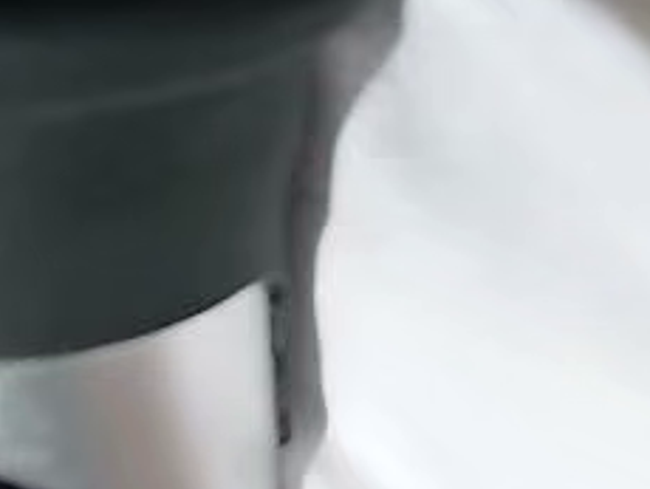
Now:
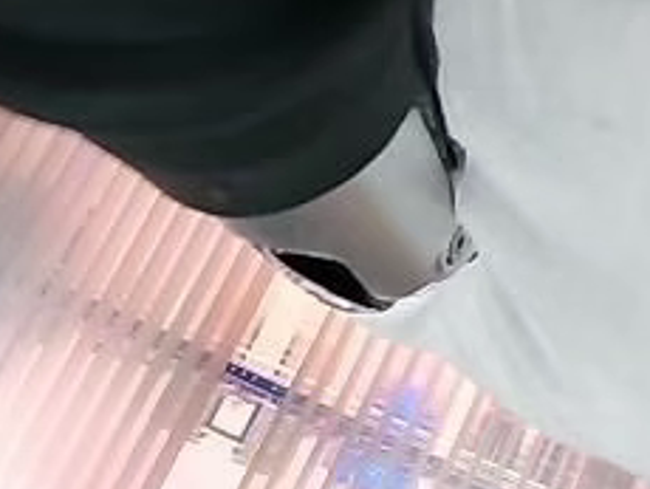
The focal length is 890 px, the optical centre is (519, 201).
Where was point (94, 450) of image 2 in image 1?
out of view
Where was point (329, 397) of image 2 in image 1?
out of view
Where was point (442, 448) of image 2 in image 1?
out of view
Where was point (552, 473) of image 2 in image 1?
out of view
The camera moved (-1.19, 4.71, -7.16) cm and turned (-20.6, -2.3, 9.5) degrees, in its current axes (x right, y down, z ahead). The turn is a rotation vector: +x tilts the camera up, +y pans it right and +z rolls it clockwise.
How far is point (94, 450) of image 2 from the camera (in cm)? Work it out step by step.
Match in image 1: out of view, so can't triangulate
Depth ≈ 127.5 cm
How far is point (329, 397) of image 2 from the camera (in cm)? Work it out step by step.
Match in image 1: out of view, so can't triangulate
Depth ≈ 128.7 cm
